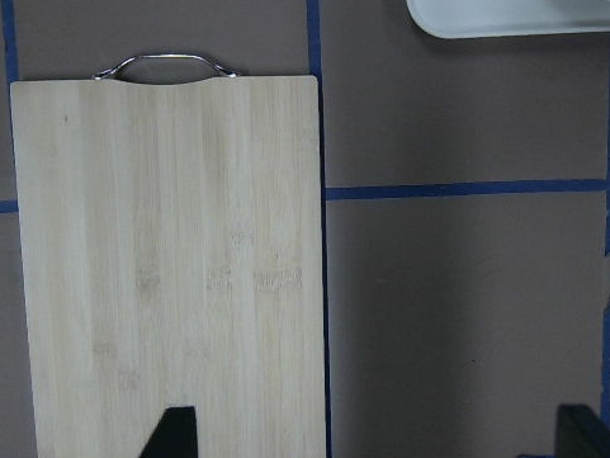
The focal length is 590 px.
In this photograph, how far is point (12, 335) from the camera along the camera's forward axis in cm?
50.0

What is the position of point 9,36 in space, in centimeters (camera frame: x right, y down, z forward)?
(-23.2, -15.1, 46.4)

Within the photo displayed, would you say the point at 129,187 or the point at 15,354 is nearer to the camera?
the point at 129,187

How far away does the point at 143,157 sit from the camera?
462mm

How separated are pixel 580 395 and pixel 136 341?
0.374 m

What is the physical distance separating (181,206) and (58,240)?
0.334 feet

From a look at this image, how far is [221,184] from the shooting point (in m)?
0.464

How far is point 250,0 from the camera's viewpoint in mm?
456

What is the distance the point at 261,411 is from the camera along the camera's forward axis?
0.494 meters

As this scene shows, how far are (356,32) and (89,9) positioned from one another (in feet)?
0.688

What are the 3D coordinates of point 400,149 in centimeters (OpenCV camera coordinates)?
(7.7, -6.4, 47.0)

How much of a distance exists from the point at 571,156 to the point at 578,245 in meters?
0.073

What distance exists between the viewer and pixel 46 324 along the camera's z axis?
486 mm

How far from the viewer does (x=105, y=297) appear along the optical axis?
0.481 metres

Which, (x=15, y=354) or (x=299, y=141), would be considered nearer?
(x=299, y=141)

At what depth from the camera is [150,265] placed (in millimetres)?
476

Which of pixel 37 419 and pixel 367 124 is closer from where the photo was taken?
pixel 367 124

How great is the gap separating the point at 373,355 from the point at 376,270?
0.239 feet

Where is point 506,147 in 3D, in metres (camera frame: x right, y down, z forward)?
(0.162, -0.065, 0.466)

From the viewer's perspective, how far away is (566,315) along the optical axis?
19.11 inches

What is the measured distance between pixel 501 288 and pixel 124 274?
0.307 meters
